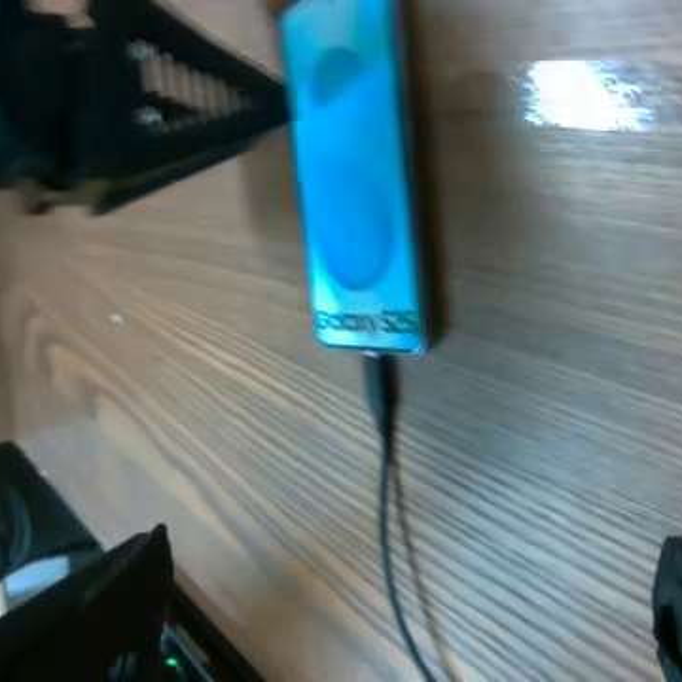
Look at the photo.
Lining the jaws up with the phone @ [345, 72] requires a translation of 0.027m left and 0.067m up.
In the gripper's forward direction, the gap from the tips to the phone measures 0.182m.
